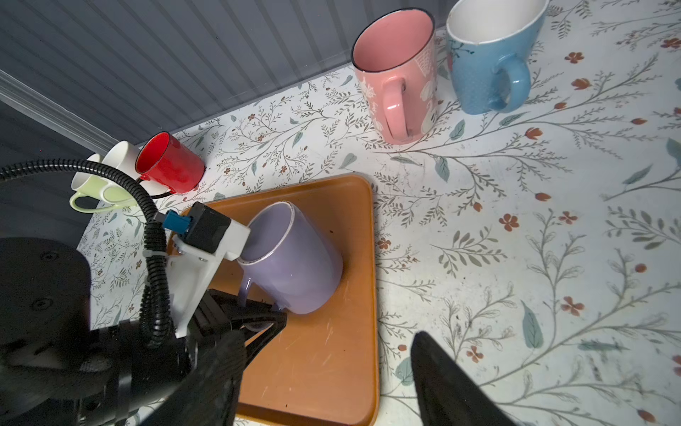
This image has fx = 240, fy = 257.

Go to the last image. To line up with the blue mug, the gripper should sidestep right.
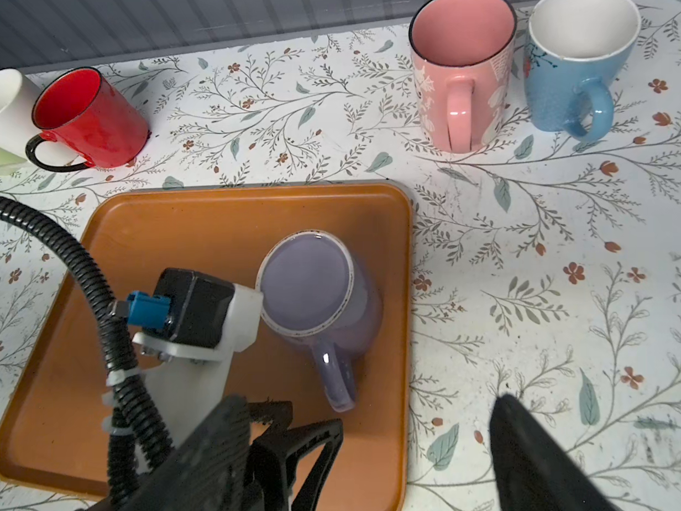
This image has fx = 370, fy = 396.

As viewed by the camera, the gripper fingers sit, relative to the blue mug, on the left.
